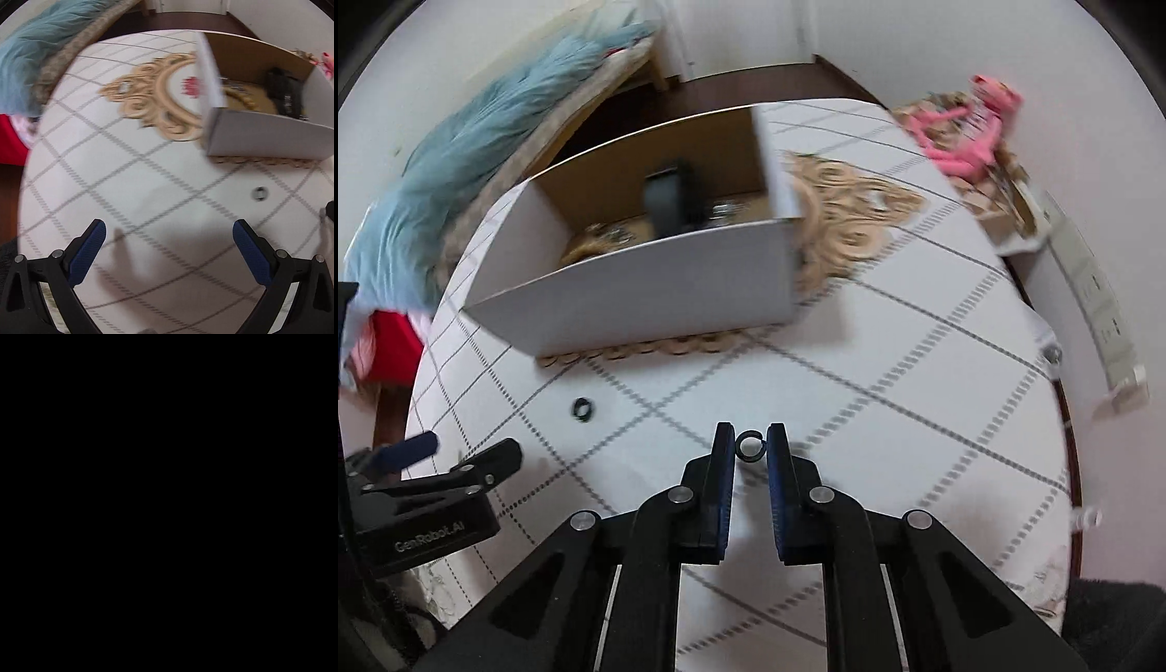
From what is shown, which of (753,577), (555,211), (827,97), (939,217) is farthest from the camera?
(827,97)

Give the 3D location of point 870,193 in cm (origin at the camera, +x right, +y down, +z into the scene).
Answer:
(8.9, -11.6, 20.2)

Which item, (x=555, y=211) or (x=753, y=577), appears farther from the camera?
(x=555, y=211)

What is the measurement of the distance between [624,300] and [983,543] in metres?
0.21

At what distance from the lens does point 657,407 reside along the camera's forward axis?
0.16 metres

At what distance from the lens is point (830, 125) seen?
0.26 m

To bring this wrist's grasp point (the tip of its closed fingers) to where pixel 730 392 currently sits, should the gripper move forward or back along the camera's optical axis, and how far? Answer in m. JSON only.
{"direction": "forward", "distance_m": 0.026}

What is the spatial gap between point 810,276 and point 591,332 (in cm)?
12.6

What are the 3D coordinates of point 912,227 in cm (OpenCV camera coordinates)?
(11.0, -8.4, 18.3)

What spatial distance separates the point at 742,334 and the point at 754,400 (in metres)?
0.04

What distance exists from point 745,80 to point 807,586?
2.25 m

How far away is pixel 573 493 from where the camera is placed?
143 millimetres

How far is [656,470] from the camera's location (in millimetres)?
144

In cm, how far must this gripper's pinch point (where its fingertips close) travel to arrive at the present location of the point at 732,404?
2.8

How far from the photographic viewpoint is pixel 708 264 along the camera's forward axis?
0.12 m

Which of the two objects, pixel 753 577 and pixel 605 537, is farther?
pixel 753 577

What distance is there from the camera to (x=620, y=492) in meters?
0.14

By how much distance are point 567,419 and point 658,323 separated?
8.2 cm

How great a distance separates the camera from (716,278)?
129mm

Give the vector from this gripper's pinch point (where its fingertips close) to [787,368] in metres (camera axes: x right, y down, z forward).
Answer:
(0.018, -0.028, 0.027)

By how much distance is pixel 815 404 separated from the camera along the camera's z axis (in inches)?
5.76

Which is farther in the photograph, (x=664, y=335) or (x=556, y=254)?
(x=556, y=254)

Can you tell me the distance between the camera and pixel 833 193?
8.13 inches

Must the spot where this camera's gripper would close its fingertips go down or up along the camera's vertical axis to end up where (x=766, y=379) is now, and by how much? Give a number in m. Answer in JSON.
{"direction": "up", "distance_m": 0.023}

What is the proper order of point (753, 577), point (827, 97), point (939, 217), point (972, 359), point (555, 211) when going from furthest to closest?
point (827, 97) → point (555, 211) → point (939, 217) → point (972, 359) → point (753, 577)

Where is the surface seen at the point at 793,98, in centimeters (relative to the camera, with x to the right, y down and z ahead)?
(22.1, -126.7, 122.4)

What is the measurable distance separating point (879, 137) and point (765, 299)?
0.24 m
